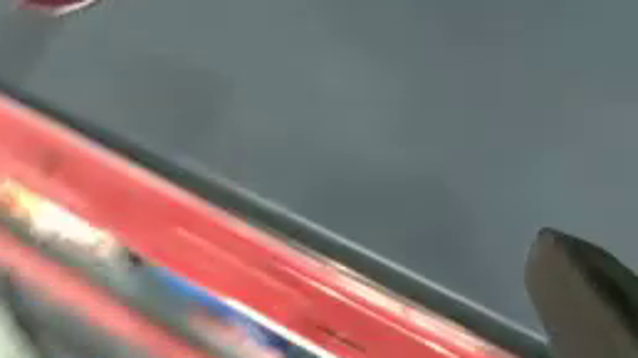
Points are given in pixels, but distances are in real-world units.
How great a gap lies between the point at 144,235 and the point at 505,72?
0.143 metres

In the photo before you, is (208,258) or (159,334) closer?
(208,258)

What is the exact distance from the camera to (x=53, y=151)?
12.24 inches

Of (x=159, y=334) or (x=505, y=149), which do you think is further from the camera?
(x=159, y=334)

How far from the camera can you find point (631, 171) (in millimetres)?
281

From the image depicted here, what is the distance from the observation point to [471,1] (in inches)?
12.31

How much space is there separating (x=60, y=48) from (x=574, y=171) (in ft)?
0.637

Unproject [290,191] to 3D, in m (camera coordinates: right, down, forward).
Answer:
(-0.011, 0.005, 0.284)

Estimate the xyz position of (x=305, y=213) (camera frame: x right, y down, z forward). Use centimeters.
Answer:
(-0.6, 1.2, 28.0)

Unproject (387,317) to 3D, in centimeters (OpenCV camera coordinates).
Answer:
(2.1, 4.7, 27.5)

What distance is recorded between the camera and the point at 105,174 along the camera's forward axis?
30.2cm

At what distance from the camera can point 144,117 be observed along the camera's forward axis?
0.301 m

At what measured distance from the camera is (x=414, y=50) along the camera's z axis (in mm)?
305

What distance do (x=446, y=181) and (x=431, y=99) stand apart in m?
0.031

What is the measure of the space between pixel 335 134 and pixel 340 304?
6.0 cm

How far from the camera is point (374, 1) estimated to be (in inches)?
12.44

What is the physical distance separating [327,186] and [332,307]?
42mm

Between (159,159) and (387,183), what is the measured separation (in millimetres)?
81

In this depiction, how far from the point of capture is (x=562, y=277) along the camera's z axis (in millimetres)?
124

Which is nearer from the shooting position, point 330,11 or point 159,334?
point 330,11

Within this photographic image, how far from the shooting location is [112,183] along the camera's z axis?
0.992ft
